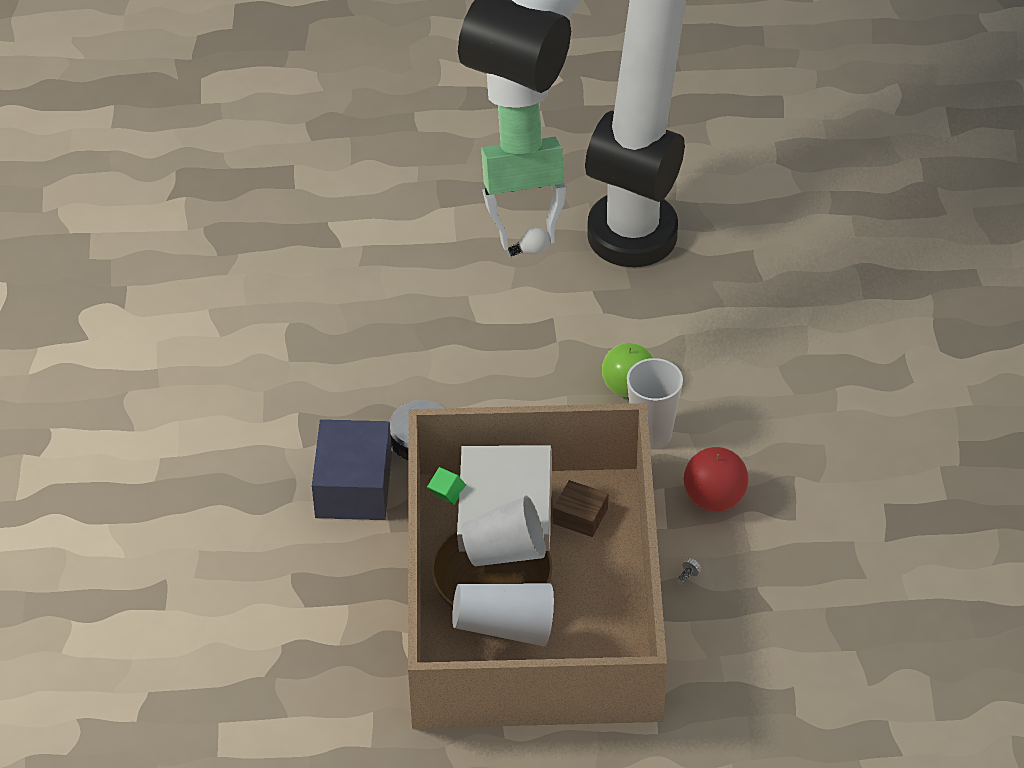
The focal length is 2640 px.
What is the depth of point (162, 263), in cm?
366.3
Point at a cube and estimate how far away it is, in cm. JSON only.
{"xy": [446, 485], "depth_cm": 325.0}
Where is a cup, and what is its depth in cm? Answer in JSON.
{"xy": [505, 534], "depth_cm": 316.0}
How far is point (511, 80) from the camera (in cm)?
315.3
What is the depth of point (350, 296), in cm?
361.7
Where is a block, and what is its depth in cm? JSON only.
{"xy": [580, 508], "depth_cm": 332.3}
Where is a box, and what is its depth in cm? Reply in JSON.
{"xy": [352, 469], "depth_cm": 332.7}
